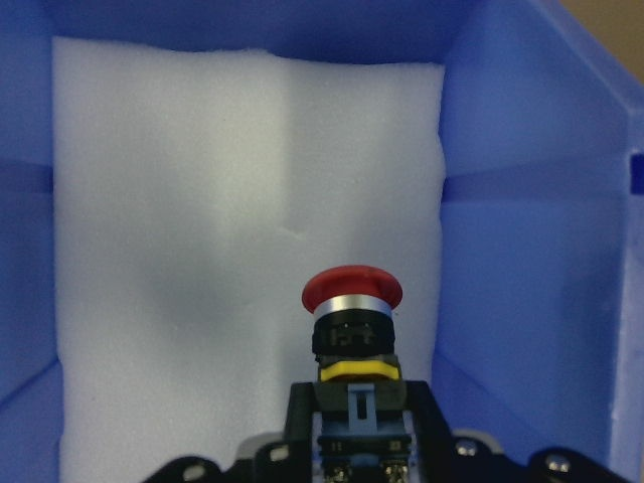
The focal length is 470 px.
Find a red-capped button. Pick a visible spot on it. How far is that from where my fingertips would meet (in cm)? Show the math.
Where the fingertips would meet: pixel (359, 413), depth ≈ 16.0 cm
Red-capped button: pixel (349, 279), depth ≈ 16.6 cm
Ahead = object depth − fingertip depth = 16.6 − 16.0 = 0.6 cm
Right of the fingertips ≈ -0.3 cm
Down from the fingertips ≈ -4.5 cm
Total distance = √(ahead² + right² + down²) = √(0.6² + (-0.3)² + (-4.5)²) = 4.5 cm
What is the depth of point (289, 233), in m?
0.221
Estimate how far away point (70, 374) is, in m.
0.212
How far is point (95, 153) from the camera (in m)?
0.207
